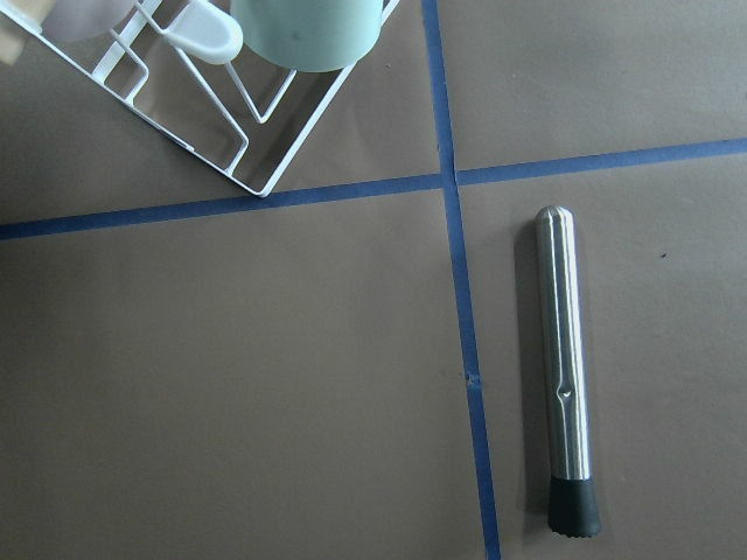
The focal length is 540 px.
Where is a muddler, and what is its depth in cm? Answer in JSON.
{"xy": [566, 362], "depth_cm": 35.0}
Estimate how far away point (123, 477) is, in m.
0.354
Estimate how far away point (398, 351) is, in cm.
35.7
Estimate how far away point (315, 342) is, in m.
0.356
